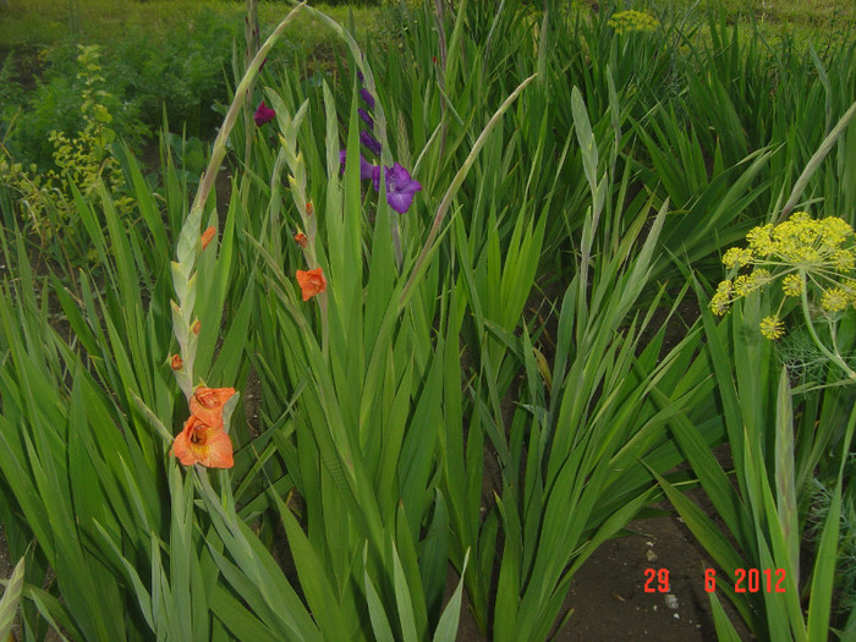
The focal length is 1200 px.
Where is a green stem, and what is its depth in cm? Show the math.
Pixel: (455, 188)
Opposite edges: (399, 303), (533, 73)
Size in pixels = √((533 − 399)² + (303 − 73)²) = 266 px
True size ≈ 36.7 cm
Distance = focal length × true size ÷ size in pixels = 1200 × 36.7 ÷ 266 = 165.6 cm
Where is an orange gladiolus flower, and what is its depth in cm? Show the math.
Pixel: (203, 445)
Opposite edges: (177, 435), (234, 460)
Size in pixels = √((234 − 177)² + (460 − 435)²) = 62 px
True size ≈ 7.2 cm
Distance = focal length × true size ÷ size in pixels = 1200 × 7.2 ÷ 62 = 139.4 cm
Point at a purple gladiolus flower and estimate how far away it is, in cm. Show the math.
Pixel: (398, 187)
Opposite edges: (387, 168), (409, 208)
Size in pixels = √((409 − 387)² + (208 − 168)²) = 46 px
True size ≈ 7.8 cm
Distance = focal length × true size ÷ size in pixels = 1200 × 7.8 ÷ 46 = 203.5 cm
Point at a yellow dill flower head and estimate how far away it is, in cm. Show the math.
Pixel: (632, 22)
Opposite edges: (609, 21), (659, 23)
Size in pixels = √((659 − 609)² + (23 − 21)²) = 50 px
True size ≈ 14.7 cm
Distance = focal length × true size ÷ size in pixels = 1200 × 14.7 ÷ 50 = 352.8 cm
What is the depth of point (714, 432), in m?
2.087
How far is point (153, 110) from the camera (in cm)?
467.0
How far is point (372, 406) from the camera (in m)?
1.880
